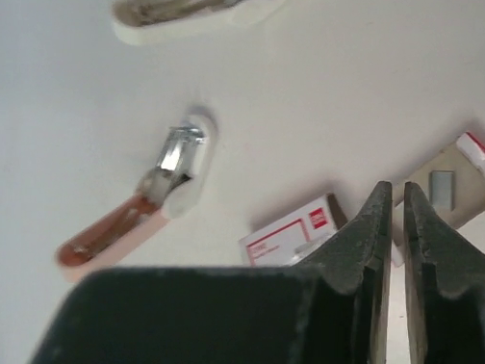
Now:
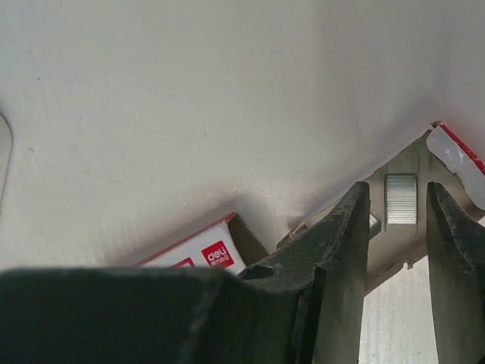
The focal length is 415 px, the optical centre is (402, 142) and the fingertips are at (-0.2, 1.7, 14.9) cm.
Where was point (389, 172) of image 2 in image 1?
[434, 168]
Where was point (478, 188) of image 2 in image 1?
out of view
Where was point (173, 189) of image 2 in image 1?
[298, 174]
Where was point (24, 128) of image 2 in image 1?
[223, 133]
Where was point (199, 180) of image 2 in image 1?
[314, 168]
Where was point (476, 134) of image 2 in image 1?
out of view
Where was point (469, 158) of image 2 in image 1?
out of view
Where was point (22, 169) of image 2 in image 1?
[218, 159]
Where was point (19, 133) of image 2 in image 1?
[221, 136]
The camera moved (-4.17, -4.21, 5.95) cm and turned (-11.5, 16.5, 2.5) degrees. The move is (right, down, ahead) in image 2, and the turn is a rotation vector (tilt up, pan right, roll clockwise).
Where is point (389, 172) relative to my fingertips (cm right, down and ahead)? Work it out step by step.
In image 1: (434, 168)
Lens distortion: small
Corrected for the turn = (434, 168) rotated by (11.5, -16.5, -2.5) degrees = (312, 85)
Disparity in y = 85 - 172 = -87 px
Pixels from centre = 85 - 142 = -57 px
Depth = (focal length * move down - pixels from centre * move ahead) / disparity = (415 * (-4.21) - (-57) * 5.95) / (-87) = (-1747.15 - (-339.15)) / (-87) = -1408 / (-87) = 16.2 cm
Right of the camera = (x - centre x) * depth / focal length = (389 - 402) * 16.2 / 415 = -0.5 cm
Down from the camera = (y - centre y) * depth / focal length = (172 - 142) * 16.2 / 415 = 1.2 cm
Offset = (right, down, depth) - fingertips = (-0.5, 1.2, 16.2) - (-0.2, 1.7, 14.9) = (-0.3, -0.5, 1.3) cm
Between the fingers? maybe
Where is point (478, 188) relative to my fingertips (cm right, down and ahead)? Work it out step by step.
In image 1: out of view, so can't triangulate
Estimated depth ~ 14.9 cm
Right of the camera = (x - centre x) * depth / focal length = (478 - 402) * 14.9 / 415 = 2.7 cm
Down from the camera = (y - centre y) * depth / focal length = (188 - 142) * 14.9 / 415 = 1.7 cm
Offset = (right, down, depth) - fingertips = (2.7, 1.7, 14.9) - (-0.2, 1.7, 14.9) = (2.9, 0.0, 0.0) cm
Between the fingers? maybe
